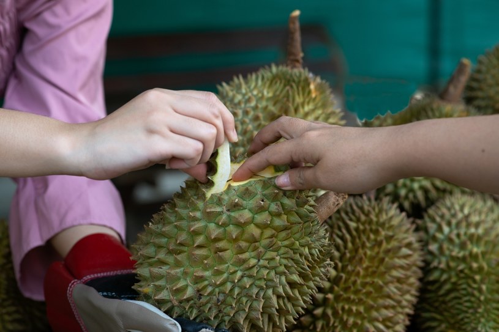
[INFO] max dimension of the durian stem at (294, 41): 7 cm
